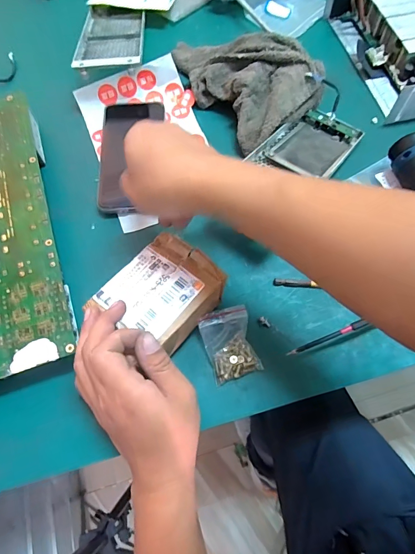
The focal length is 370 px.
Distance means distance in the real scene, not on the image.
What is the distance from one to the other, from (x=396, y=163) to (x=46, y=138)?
426mm

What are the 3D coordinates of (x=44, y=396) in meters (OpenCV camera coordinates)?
(-0.153, 0.112, 0.346)

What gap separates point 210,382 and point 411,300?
195 mm

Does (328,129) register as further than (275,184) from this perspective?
Yes

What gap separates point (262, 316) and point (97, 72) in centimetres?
37.6

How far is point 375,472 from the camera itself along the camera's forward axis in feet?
1.619

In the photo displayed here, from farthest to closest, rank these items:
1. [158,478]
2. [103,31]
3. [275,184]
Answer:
[103,31] → [158,478] → [275,184]

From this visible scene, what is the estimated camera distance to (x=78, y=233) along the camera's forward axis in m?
0.411

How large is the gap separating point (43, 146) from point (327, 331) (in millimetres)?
405

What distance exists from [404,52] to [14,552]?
3.294ft

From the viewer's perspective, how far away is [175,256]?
346mm

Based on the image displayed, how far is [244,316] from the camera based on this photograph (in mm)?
357

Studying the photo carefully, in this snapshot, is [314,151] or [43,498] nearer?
[314,151]

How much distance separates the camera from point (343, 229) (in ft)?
0.681

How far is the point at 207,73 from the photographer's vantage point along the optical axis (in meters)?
0.470

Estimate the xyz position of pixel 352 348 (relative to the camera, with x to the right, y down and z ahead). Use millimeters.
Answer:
(138, 69, 351)

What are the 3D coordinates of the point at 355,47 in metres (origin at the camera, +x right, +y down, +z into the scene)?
(0.216, -0.335, 0.540)

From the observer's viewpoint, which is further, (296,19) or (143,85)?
(296,19)

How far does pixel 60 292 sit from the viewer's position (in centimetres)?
34.4

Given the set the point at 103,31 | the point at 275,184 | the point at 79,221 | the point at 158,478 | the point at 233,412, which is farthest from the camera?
the point at 103,31

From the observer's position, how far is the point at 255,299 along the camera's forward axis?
37.6 centimetres

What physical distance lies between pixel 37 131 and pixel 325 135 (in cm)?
36.2

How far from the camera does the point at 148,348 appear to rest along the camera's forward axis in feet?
0.934
